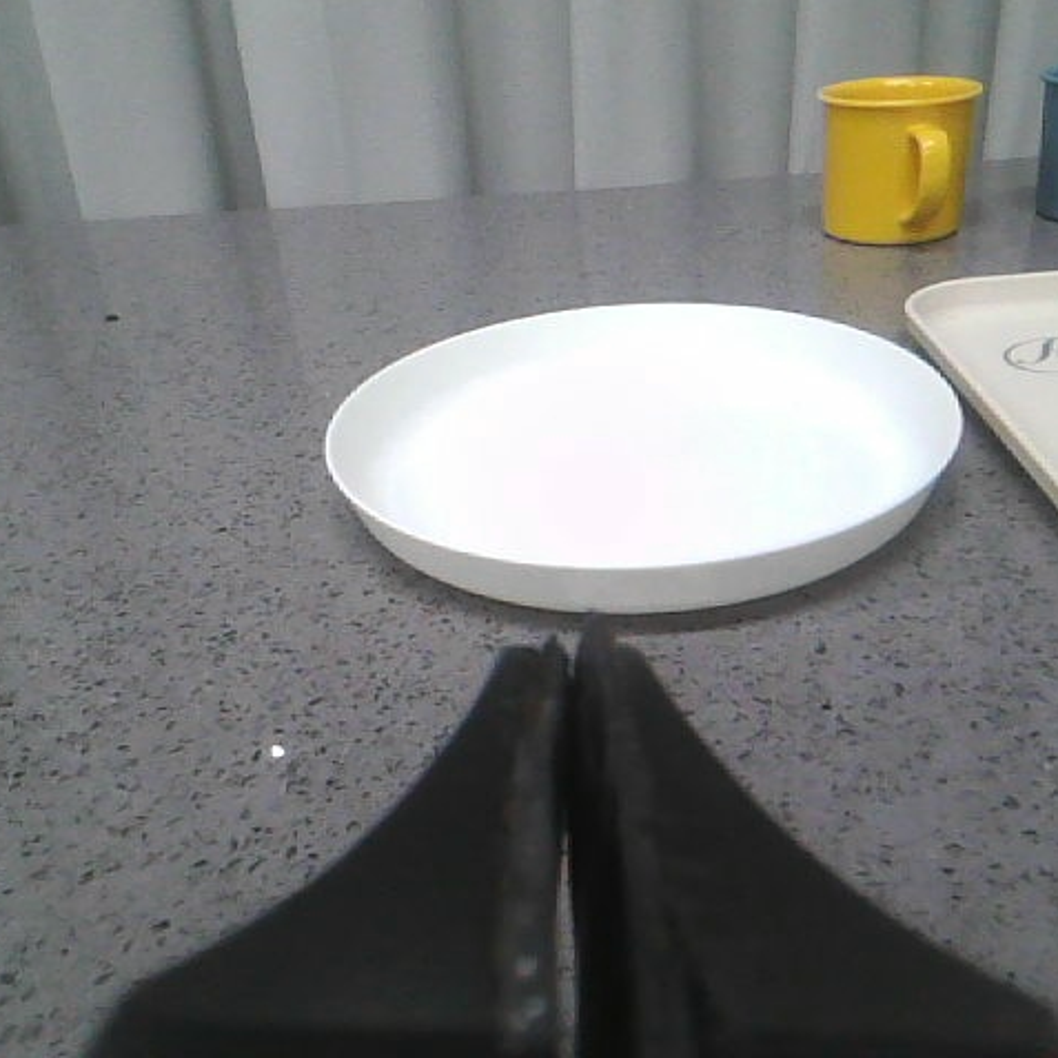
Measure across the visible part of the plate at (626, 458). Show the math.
Physical size ~ 17.0 cm
Edges: (327, 458), (950, 458)
Size in the image = 950 - 327 = 623 px
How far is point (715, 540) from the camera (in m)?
0.291
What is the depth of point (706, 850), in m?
0.075
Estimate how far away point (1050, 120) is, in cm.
55.0
